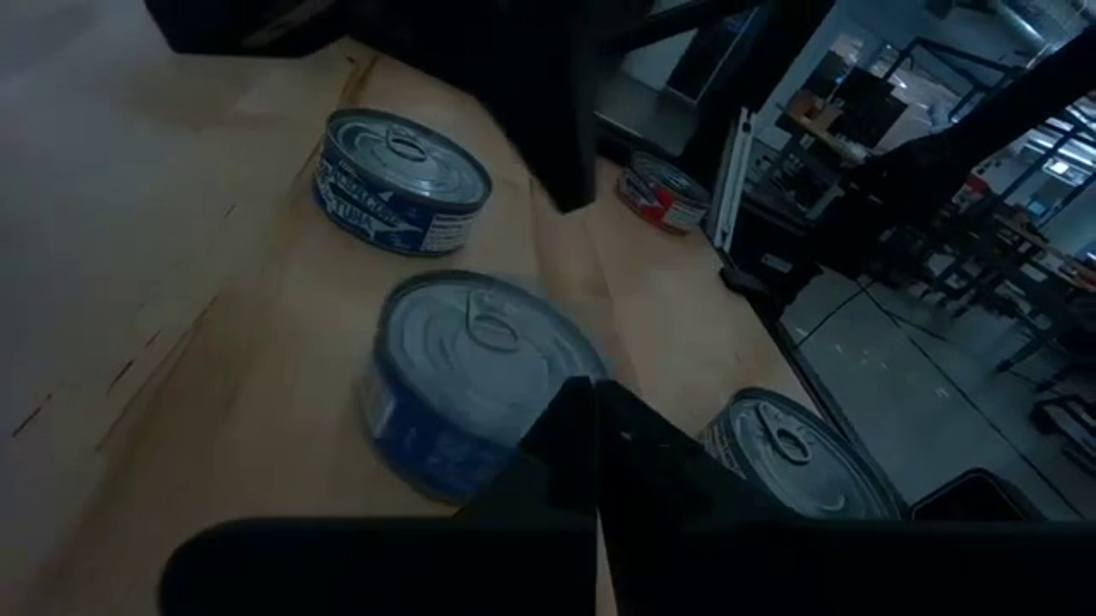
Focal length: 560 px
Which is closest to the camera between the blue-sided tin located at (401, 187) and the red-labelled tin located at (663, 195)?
The blue-sided tin.
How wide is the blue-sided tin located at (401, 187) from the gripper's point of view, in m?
0.075 m.
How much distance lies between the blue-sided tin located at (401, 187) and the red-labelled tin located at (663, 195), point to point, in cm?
27.5 cm.
